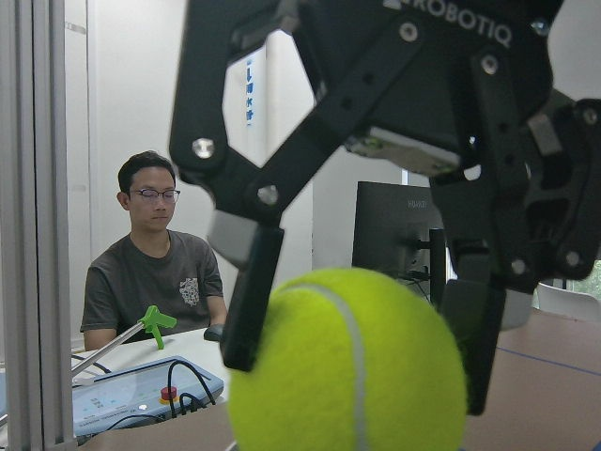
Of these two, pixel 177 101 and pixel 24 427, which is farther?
pixel 24 427

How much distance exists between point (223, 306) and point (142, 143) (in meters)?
1.248

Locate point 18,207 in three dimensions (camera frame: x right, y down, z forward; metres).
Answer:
(-0.294, -0.021, 0.453)

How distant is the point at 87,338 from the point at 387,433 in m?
1.427

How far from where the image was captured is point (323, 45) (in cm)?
11.2

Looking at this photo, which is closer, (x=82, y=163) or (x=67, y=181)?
(x=67, y=181)

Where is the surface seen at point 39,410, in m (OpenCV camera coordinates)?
(-0.283, 0.199, 0.471)

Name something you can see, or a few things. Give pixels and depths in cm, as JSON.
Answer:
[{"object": "ball", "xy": [347, 366], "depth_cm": 10.7}]

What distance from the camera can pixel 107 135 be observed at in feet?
7.577

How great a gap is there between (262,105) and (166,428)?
2191mm

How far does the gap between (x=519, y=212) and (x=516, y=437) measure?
1.792 ft

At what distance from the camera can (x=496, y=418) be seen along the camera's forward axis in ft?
1.975

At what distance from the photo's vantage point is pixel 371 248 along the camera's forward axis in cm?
103.3

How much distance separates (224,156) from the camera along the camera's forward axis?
0.361ft

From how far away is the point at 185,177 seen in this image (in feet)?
0.365

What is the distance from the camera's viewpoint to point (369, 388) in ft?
0.348

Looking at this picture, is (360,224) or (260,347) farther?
(360,224)

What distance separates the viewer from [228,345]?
0.383 ft
